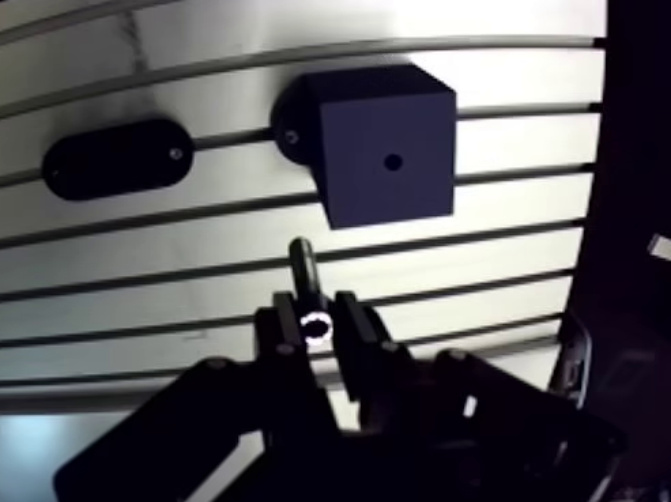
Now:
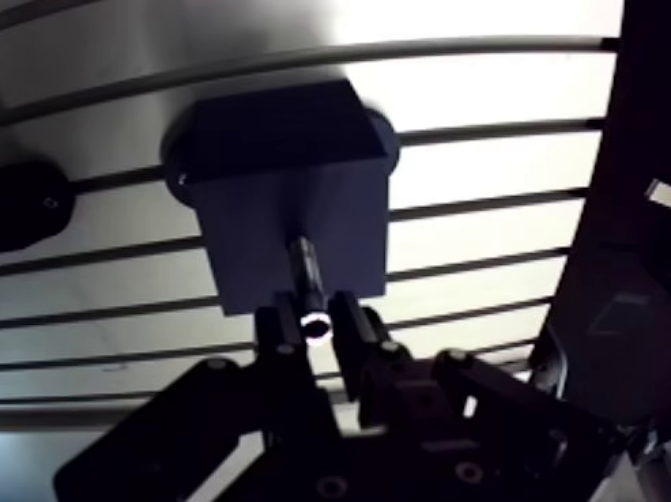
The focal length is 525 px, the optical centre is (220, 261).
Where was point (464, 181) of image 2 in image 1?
[498, 153]
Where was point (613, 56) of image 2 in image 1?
[602, 53]
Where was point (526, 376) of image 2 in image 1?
[554, 352]
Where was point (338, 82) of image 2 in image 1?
[408, 66]
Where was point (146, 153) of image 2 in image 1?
[258, 116]
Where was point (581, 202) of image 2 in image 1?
[589, 178]
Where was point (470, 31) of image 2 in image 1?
[497, 31]
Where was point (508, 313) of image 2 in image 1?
[536, 283]
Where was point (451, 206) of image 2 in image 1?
[488, 177]
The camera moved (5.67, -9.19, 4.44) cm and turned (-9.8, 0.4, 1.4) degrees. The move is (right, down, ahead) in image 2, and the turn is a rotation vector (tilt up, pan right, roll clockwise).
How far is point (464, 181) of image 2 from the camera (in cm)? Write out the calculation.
In image 1: (498, 153)
Lens distortion: too large to triangulate
Estimated depth ≈ 26.8 cm
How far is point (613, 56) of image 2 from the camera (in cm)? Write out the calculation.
In image 1: (602, 53)
Lens distortion: too large to triangulate
Estimated depth ≈ 20.7 cm
